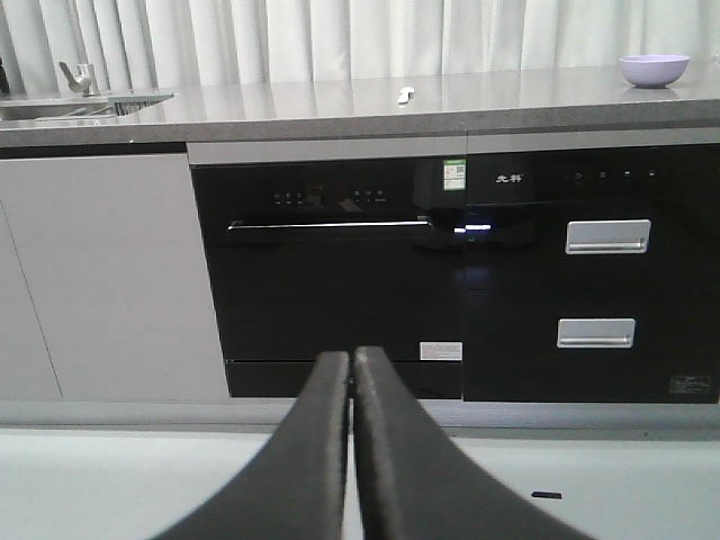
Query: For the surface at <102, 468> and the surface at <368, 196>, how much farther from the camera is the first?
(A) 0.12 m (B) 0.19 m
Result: (B) 0.19 m
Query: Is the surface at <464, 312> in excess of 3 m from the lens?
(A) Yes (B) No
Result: (B) No
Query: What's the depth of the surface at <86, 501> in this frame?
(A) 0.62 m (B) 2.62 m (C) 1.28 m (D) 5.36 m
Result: (C) 1.28 m
